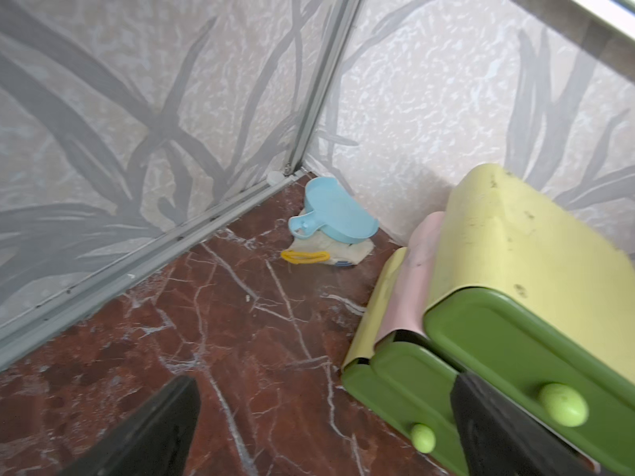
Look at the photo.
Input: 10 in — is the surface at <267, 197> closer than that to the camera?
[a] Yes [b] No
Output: b
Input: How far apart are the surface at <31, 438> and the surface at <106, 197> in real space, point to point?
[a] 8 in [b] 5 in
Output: a
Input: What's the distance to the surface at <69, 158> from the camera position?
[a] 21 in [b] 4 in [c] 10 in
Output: c
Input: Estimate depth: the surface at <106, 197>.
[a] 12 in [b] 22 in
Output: a
